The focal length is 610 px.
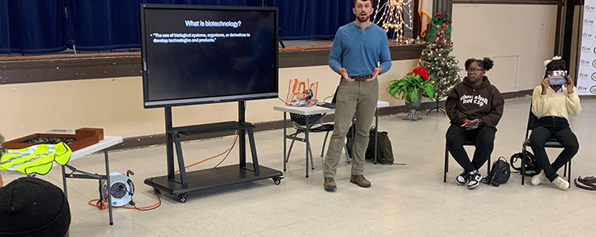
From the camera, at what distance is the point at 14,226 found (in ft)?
4.08

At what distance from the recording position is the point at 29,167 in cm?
324

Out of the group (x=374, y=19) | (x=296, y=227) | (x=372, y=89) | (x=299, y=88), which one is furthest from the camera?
(x=374, y=19)

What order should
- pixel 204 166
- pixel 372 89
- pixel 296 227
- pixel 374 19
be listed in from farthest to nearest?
pixel 374 19 > pixel 204 166 > pixel 372 89 > pixel 296 227

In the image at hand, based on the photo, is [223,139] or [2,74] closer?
[2,74]

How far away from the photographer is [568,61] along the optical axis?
1104 centimetres

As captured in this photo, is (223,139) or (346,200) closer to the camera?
(346,200)

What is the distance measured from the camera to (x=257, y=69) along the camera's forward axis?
194 inches

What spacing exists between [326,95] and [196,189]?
3.75 metres

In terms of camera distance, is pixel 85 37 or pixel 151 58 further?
pixel 85 37

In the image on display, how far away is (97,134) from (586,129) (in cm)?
598

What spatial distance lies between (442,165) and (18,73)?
13.2ft

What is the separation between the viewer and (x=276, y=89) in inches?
200

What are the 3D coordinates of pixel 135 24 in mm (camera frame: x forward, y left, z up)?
(6675, 1756, 1023)

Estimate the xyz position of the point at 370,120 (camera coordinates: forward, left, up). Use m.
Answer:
(4.91, -0.58, -0.01)

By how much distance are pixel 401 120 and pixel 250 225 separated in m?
4.72

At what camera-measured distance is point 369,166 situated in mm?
5710

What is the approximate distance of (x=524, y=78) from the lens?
10780 millimetres

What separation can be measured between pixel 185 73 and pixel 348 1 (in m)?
4.50

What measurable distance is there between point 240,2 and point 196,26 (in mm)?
3064

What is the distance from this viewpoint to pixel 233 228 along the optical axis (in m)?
3.97

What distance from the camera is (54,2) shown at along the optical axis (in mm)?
6081

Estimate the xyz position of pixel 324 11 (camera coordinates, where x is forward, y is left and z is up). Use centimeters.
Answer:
(840, -37, 147)
